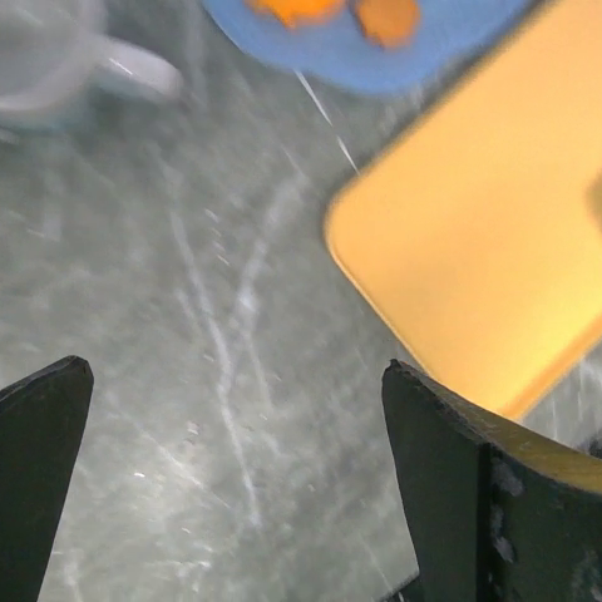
Which direction, right or left, would a robot push the white mug to get it to the yellow tray at 477,251?
Answer:
Right
vertically in the picture, does the yellow tray at 477,251 go down or up to reach the white mug?
Answer:
Up
